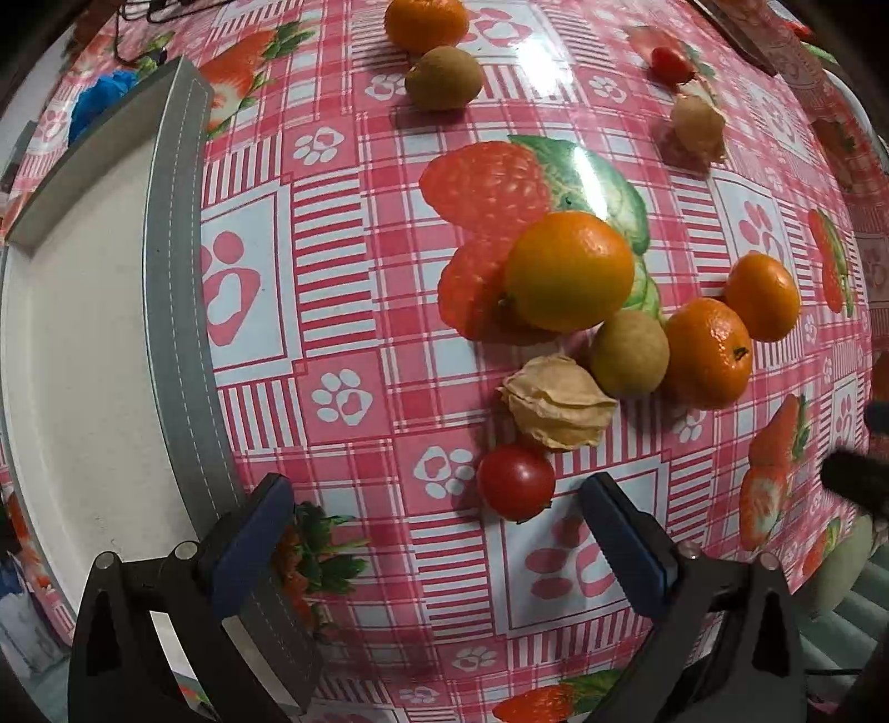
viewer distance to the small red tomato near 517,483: 8.9 cm
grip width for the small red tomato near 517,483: 2.1 cm
